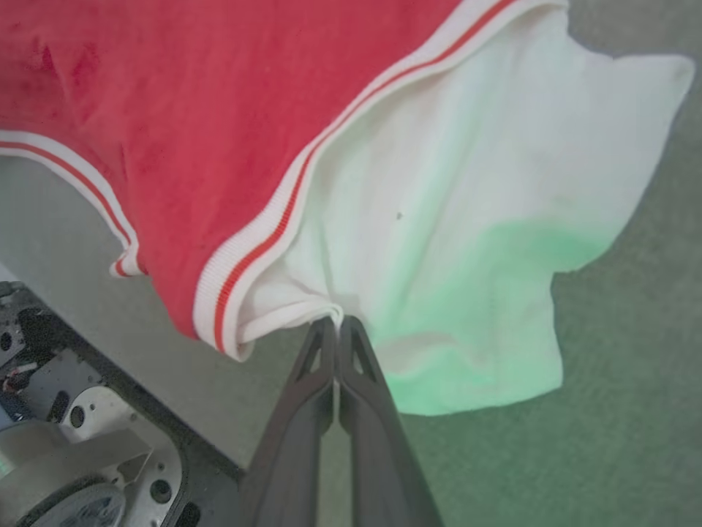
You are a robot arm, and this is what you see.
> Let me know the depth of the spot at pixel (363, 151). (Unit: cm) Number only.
13.1
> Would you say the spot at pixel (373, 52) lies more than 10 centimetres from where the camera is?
yes
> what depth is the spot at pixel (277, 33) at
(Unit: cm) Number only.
13.5
